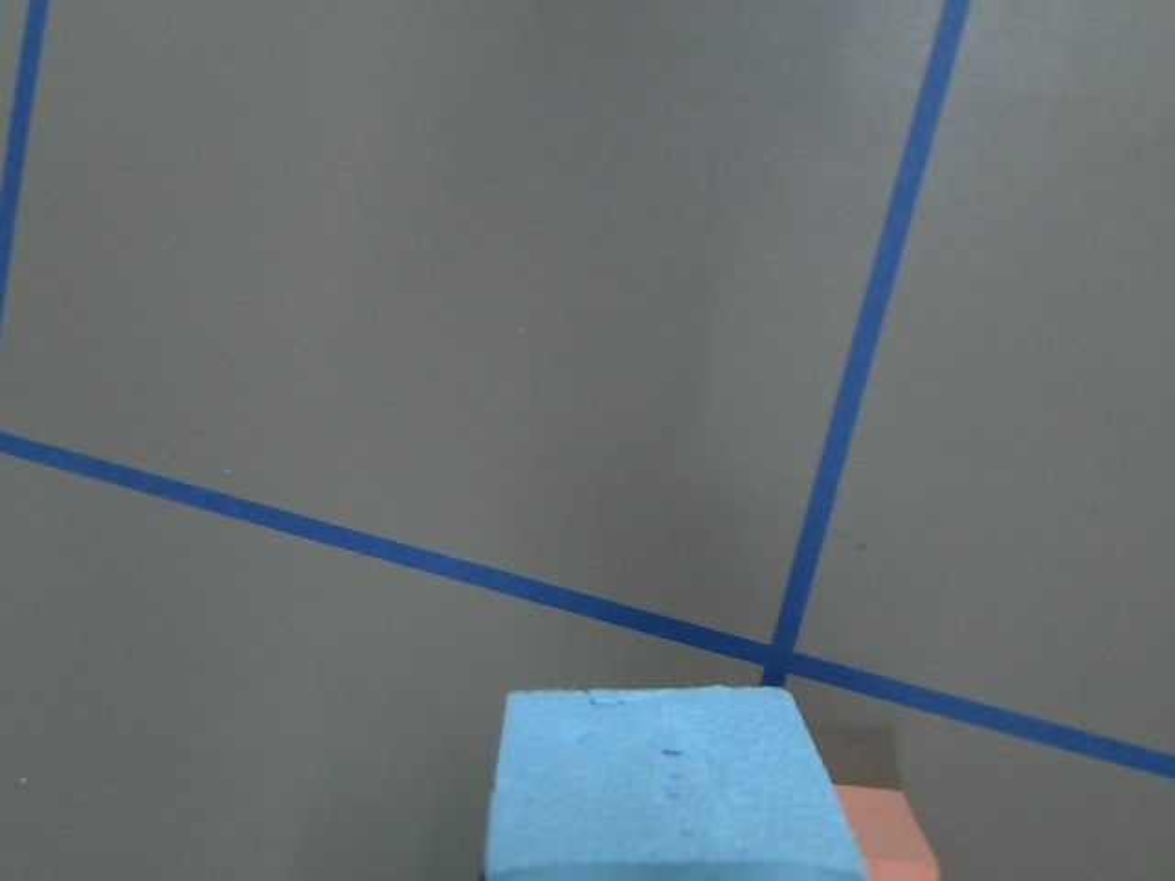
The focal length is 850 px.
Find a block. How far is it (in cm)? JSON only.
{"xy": [667, 784], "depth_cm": 12.7}
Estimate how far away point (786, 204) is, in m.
0.35
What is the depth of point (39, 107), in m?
0.40
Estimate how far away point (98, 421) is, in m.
0.40
